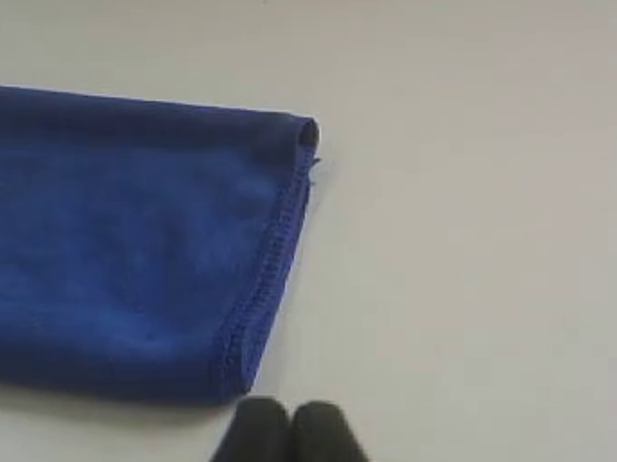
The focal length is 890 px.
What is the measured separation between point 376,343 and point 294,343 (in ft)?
0.099

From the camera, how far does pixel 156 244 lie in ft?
1.202

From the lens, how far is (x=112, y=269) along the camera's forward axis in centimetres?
35.6

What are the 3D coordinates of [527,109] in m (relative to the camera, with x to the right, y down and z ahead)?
(0.111, -0.062, 0.453)

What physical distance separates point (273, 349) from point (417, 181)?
121 mm

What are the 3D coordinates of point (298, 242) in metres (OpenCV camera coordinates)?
(-0.004, 0.005, 0.379)

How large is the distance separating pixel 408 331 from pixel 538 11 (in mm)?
278

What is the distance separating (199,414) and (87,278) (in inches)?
3.14

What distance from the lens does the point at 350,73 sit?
48.9 cm

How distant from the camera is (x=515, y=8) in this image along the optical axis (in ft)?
1.771

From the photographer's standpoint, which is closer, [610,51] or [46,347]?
[46,347]

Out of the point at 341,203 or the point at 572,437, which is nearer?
the point at 572,437

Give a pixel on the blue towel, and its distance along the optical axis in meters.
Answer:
[4, 224], 0.379 meters

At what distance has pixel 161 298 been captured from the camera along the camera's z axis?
339mm

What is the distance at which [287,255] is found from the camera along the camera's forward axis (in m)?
0.365

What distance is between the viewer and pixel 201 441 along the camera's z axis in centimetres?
30.0

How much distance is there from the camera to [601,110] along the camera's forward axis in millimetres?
448

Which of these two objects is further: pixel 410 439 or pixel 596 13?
pixel 596 13
